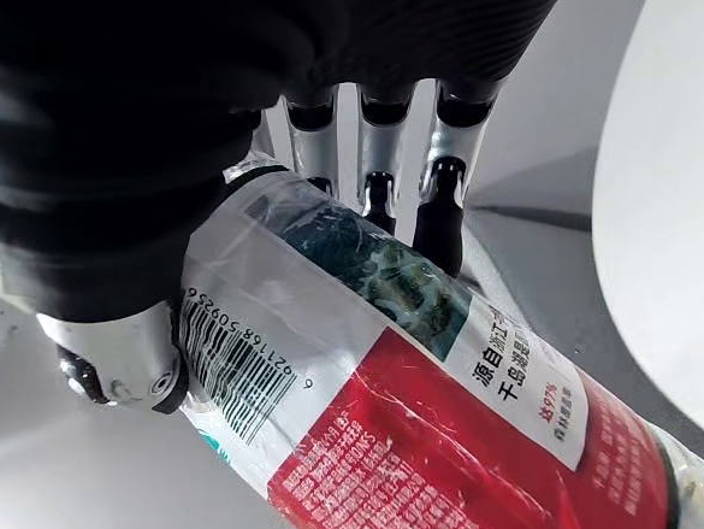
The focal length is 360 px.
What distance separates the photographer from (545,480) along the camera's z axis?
6.9 centimetres

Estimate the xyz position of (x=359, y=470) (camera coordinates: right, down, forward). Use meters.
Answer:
(0.001, 0.040, 0.070)

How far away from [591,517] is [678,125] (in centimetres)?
35.1

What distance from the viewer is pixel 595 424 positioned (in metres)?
0.079

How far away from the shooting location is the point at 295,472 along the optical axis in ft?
0.238

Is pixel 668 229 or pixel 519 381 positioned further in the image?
pixel 668 229

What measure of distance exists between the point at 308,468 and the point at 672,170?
0.364 metres

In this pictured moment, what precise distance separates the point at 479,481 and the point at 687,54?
39.0 cm

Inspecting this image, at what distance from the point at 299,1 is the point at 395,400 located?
0.216 feet

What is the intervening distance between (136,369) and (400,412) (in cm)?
5.5

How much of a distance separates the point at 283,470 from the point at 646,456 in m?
0.077

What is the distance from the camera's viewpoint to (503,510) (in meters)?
0.066

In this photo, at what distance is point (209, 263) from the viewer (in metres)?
0.083

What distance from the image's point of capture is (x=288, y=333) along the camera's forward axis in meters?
0.077

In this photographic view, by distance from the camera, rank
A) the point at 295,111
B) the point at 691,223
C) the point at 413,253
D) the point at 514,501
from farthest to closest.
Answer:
the point at 691,223, the point at 295,111, the point at 413,253, the point at 514,501

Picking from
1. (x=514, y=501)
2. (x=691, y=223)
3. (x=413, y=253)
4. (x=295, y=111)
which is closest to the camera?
(x=514, y=501)

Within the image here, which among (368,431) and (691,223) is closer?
(368,431)

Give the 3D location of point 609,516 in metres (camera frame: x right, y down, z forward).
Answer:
(0.048, 0.047, 0.068)

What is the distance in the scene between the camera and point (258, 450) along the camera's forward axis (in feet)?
0.249

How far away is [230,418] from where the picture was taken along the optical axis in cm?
7.9

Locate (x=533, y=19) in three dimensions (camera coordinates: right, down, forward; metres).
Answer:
(0.034, -0.046, 0.071)

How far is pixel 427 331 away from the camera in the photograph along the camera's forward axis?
8.0 centimetres

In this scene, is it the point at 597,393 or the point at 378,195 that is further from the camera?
the point at 378,195
